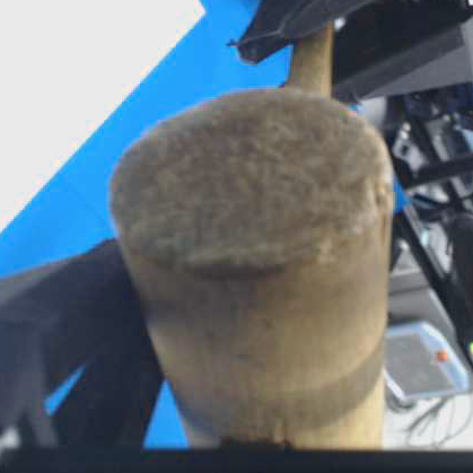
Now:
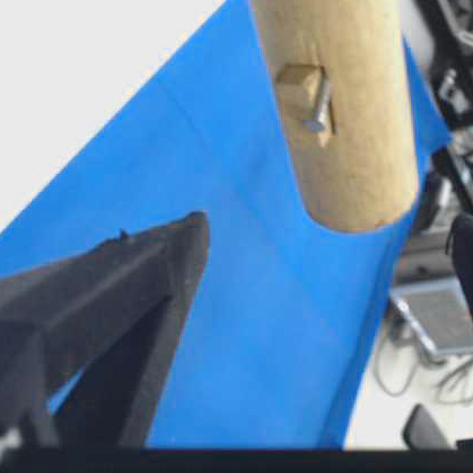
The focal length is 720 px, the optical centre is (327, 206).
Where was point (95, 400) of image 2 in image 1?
on the gripper
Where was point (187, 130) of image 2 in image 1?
[100, 232]
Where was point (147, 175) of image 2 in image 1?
hidden
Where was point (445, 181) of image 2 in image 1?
[403, 243]
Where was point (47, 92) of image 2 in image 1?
out of view
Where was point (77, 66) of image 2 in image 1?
out of view
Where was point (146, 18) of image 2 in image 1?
[46, 108]
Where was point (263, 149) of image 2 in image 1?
hidden
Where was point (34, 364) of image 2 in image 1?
on the gripper
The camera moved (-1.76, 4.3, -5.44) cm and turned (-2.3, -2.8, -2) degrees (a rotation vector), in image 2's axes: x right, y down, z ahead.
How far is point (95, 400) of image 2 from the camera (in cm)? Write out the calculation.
In image 1: it moves with the camera, so can't triangulate
Depth by eye ~ 12.9 cm
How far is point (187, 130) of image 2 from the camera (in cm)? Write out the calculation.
In image 1: (100, 232)
Lens distortion: small
Corrected for the turn = (100, 232) rotated by (2.3, 2.8, 2) degrees = (138, 196)
Disparity in y = 196 - 130 = 66 px
Pixels from centre = 196 - 206 = -10 px
Depth = (focal length * move down - pixels from centre * move ahead) / disparity = (720 * 4.3 - (-10) * (-5.44)) / 66 = (3096 - 54.4) / 66 = 3041.6 / 66 = 46.1 cm
